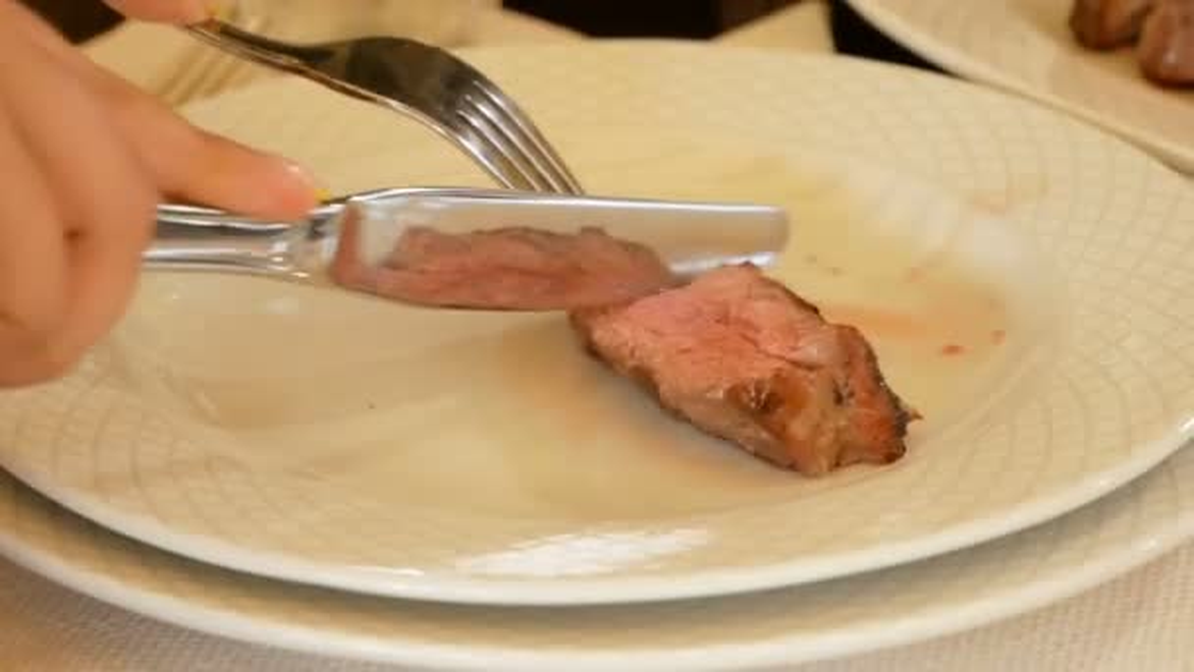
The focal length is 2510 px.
Looking through the camera, the metal fork at 417,99 is about 643 mm away.
The vector from the metal fork at 417,99 to pixel 957,230 has a length of 144 mm.
From the camera's viewpoint, the farther of the metal knife and pixel 36,146 is the metal knife.
Pixel 957,230 has a depth from the camera of 653 mm.
Pixel 1039,313 lies at roughly 605 mm from the camera.
